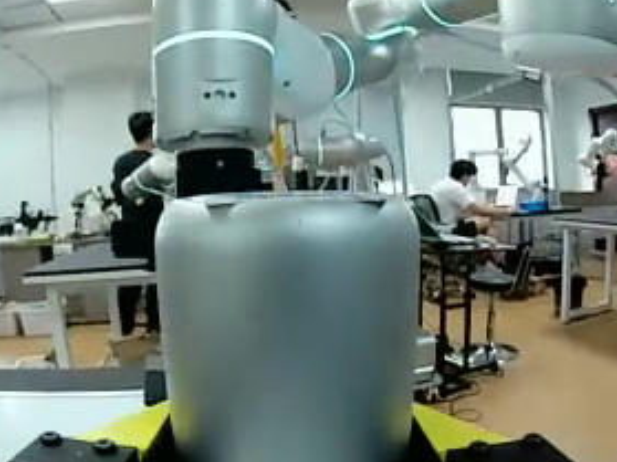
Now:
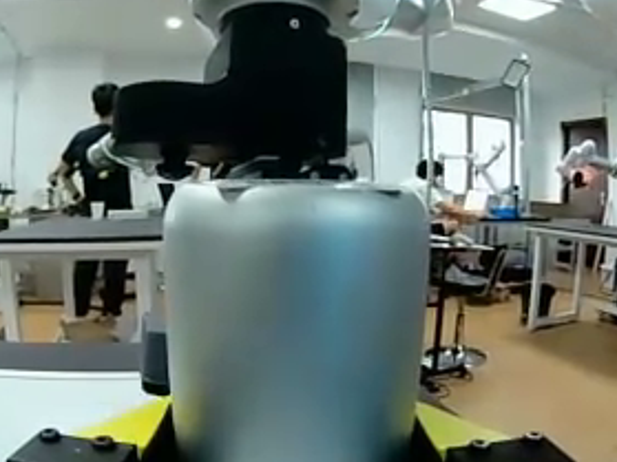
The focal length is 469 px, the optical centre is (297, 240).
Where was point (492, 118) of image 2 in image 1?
[520, 110]
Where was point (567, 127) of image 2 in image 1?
[595, 113]
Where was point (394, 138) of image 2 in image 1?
[426, 138]
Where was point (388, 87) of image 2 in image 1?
[414, 88]
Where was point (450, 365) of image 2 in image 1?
[482, 363]
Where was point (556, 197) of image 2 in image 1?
[588, 186]
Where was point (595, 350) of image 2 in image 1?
out of view
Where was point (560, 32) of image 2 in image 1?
hidden
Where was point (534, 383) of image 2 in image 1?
[563, 376]
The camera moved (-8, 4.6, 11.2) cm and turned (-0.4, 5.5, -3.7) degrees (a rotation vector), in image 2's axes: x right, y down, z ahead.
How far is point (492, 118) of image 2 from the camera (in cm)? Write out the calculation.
Match in image 1: (520, 110)
Lens distortion: too large to triangulate
Depth by eye ~ 540.5 cm
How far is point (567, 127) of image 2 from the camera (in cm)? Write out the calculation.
Match in image 1: (595, 113)
Lens distortion: too large to triangulate
Depth by eye ~ 545.6 cm
